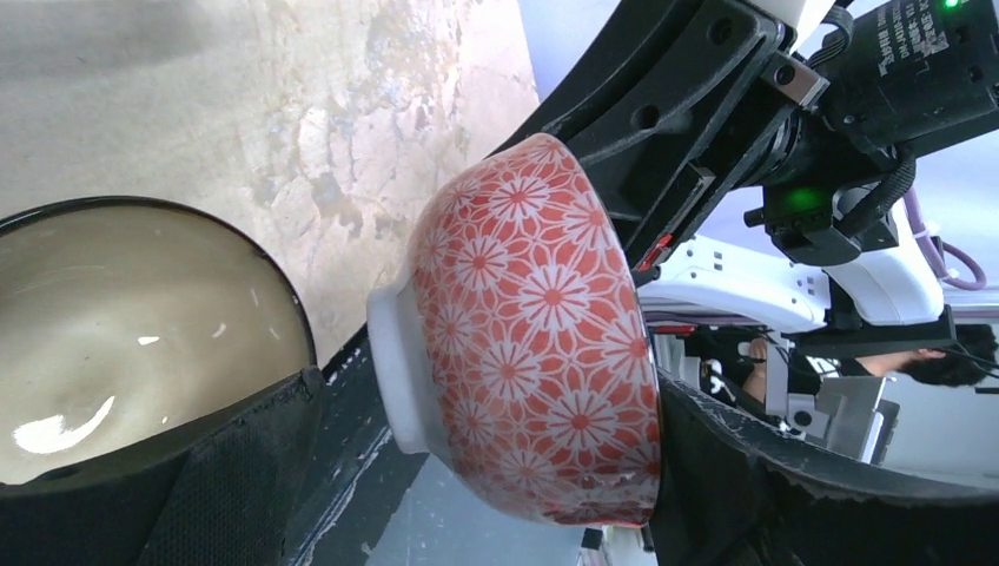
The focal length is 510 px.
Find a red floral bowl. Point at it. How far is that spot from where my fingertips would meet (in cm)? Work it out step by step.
Where the fingertips would meet: pixel (480, 373), depth ~ 14.8 cm
Red floral bowl: pixel (530, 342), depth ~ 10.5 cm
Ahead = object depth - fingertip depth = 10.5 - 14.8 = -4.3 cm
Right of the fingertips ~ 1.3 cm
Down from the fingertips ~ -1.4 cm
Straight-line distance = sqrt(ahead**2 + right**2 + down**2) = sqrt((-4.3)**2 + 1.3**2 + (-1.4)**2) = 4.7 cm
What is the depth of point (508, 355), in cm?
10.7
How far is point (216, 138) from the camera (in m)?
0.24
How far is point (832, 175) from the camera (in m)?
0.24
